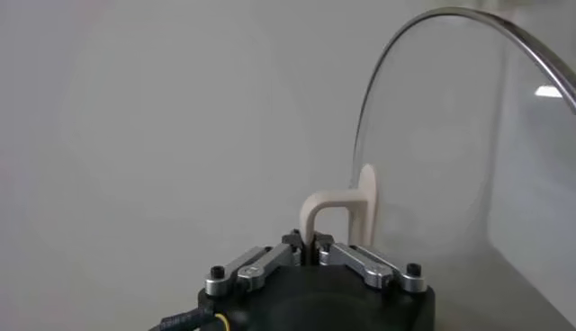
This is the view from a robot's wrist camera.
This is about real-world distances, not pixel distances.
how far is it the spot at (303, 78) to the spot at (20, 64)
0.624 m.
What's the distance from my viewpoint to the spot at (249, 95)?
0.607 m.
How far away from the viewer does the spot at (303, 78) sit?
0.584 m.
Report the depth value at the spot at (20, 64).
0.646 m.
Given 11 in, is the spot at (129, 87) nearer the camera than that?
Nope.
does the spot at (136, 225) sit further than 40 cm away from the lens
Yep.
